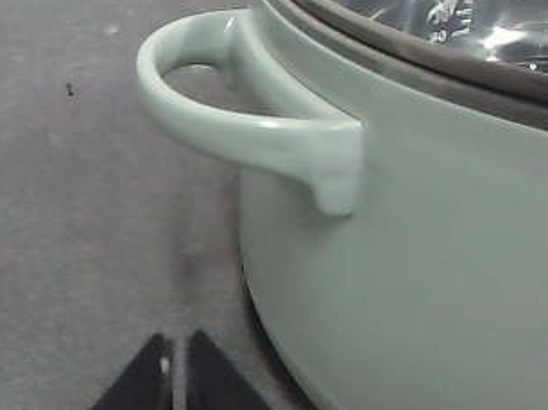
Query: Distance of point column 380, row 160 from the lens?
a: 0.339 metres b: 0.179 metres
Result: b: 0.179 metres
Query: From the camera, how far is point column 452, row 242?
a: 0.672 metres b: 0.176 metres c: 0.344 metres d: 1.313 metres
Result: b: 0.176 metres
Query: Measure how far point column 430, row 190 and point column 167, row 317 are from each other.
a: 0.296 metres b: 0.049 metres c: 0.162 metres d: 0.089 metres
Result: c: 0.162 metres
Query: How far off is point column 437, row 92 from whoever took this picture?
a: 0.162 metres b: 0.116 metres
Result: a: 0.162 metres
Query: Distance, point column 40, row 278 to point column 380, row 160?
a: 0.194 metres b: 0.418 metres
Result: a: 0.194 metres
